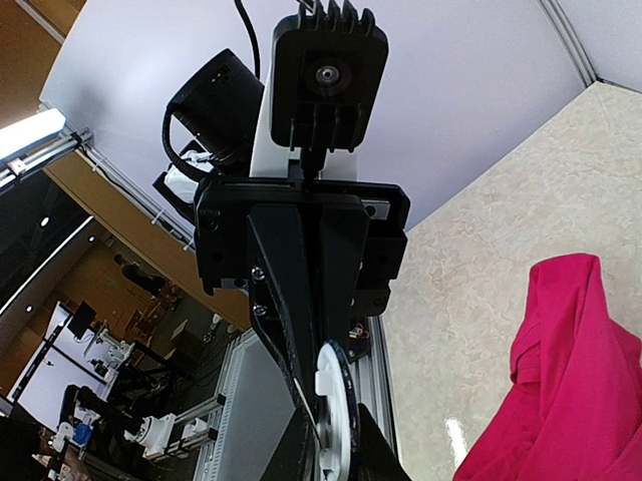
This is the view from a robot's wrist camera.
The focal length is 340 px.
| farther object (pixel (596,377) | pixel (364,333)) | Pixel (364,333). |
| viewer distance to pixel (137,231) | 159.3 cm. |
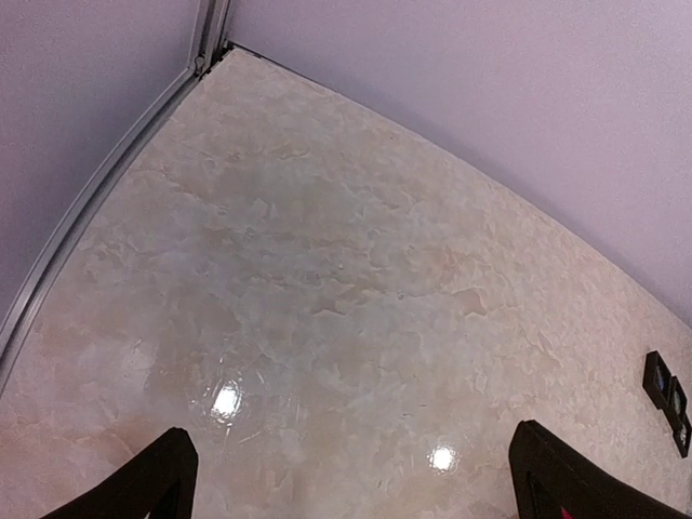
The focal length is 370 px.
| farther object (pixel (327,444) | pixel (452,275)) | Pixel (452,275). |
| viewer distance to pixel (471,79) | 37.8 cm. |
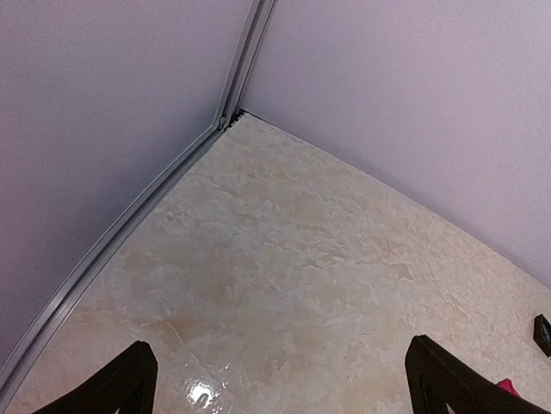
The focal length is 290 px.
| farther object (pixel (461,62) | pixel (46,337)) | Pixel (461,62). |
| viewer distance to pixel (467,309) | 39.5 cm. |
